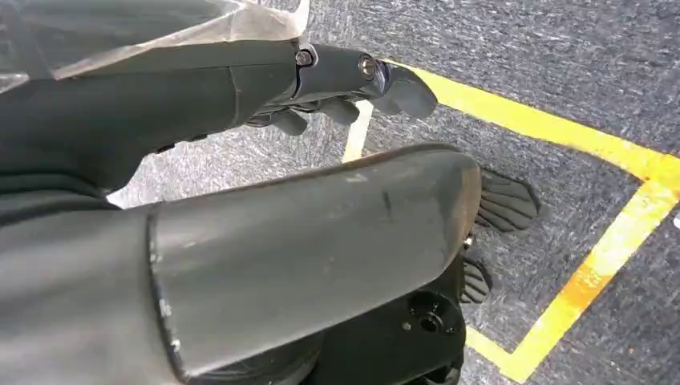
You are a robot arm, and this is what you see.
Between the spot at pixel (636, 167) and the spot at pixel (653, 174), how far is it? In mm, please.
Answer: approx. 21 millimeters
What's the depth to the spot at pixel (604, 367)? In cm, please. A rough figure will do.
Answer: approx. 55 centimeters
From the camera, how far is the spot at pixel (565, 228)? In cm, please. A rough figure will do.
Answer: approx. 54 centimeters
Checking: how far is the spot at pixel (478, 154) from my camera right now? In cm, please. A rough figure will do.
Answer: approx. 59 centimeters
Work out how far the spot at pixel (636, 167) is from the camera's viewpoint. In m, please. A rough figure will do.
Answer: approx. 0.47 meters
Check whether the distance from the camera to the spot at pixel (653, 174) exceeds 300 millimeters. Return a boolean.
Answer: true
